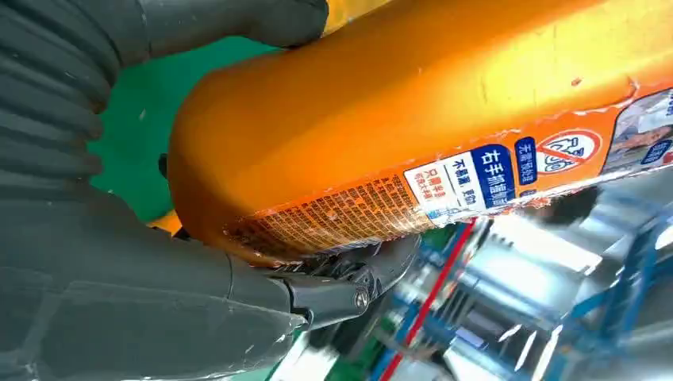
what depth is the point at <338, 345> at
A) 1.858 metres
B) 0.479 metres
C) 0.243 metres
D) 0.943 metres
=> D
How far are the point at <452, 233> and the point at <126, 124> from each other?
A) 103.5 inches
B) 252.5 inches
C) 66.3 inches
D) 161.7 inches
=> A
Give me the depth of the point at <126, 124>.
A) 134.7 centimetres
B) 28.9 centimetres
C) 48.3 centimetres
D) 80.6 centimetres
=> B
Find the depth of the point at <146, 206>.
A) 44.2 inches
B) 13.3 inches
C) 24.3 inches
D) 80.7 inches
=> B
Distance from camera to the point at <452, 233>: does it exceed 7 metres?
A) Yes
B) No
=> B
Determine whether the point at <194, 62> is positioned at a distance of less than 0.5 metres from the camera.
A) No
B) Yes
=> B
